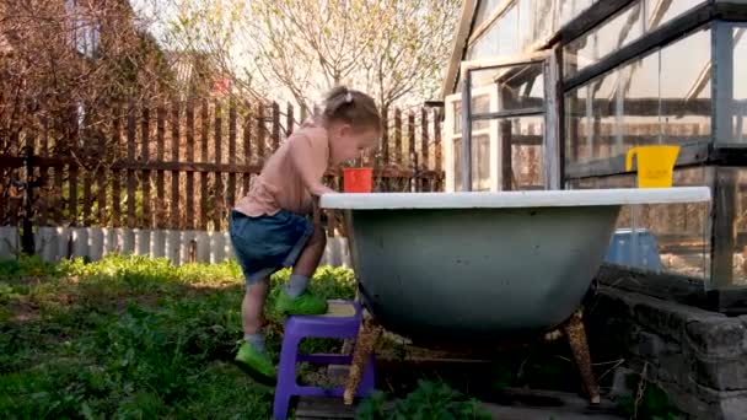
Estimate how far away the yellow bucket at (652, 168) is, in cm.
181.1
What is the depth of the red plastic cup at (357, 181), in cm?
244.9
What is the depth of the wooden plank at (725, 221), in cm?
214.3
